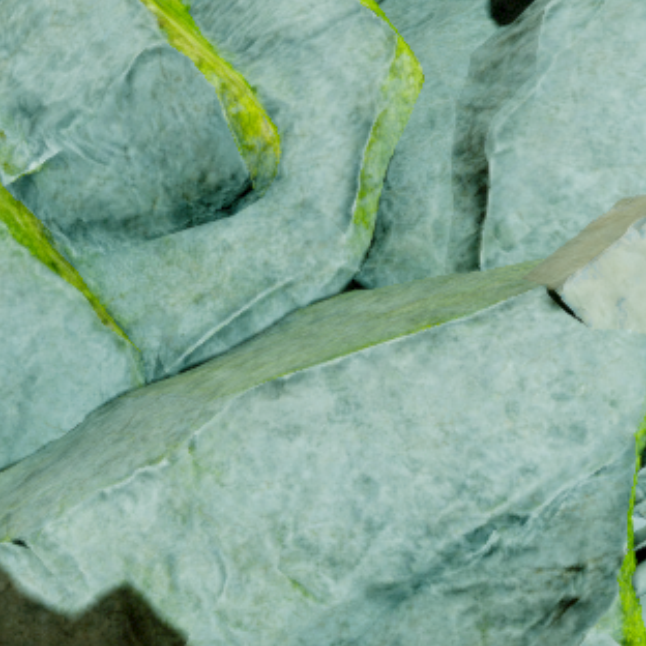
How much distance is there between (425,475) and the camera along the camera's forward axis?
252cm

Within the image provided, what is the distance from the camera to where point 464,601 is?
98.4 inches

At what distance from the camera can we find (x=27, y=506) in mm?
2461

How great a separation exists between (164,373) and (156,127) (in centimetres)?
126

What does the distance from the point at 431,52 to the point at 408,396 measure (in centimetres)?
265

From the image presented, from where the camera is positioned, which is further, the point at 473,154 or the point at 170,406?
the point at 473,154

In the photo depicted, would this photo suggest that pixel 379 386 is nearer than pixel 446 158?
Yes

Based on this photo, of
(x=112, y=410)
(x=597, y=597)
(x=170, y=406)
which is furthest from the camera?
(x=112, y=410)

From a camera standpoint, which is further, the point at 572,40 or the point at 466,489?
the point at 572,40

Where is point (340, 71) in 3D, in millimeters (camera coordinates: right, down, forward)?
(48, -1355, 4122)

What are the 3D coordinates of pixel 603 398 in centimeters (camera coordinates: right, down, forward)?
(96, 30, 257)

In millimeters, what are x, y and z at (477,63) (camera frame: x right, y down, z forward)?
(771, -1344, 4153)

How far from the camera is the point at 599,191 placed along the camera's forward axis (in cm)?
334

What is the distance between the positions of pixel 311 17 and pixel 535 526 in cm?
322

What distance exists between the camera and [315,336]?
307 centimetres

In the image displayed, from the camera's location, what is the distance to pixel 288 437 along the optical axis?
8.14 ft

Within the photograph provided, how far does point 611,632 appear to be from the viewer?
2.23m

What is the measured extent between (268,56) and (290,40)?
0.15 meters

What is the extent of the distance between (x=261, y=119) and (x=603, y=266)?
6.55 feet

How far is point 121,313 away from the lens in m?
3.68

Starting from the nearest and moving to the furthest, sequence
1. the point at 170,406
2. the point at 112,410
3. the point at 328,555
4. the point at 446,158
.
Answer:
the point at 328,555
the point at 170,406
the point at 112,410
the point at 446,158

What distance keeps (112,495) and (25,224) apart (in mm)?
1672

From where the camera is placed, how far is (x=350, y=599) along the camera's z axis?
253 cm
